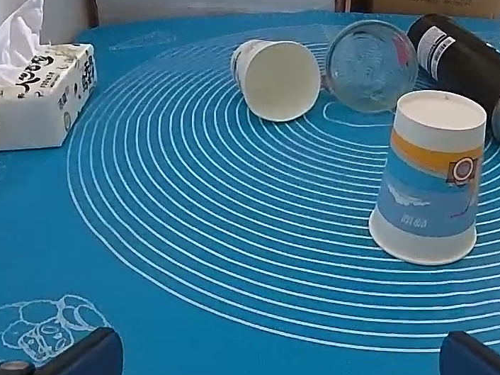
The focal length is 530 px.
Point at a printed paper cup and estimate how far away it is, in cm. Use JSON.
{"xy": [431, 176], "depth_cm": 27.7}
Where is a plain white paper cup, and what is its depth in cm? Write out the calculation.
Position in the image: (275, 81)
Endpoints: (263, 40), (295, 118)
Size in the image = √((295 − 263)² + (118 − 40)²) = 84 px
True size ≈ 7.2 cm
Depth = focal length × true size / size in the image = 530 × 7.2 / 84 = 45.4 cm
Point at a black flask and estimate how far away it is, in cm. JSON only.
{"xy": [486, 79], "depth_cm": 41.3}
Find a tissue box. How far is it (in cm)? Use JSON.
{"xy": [30, 95], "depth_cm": 38.6}
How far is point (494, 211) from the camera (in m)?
0.348
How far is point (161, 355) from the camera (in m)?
0.250
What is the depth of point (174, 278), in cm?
29.4
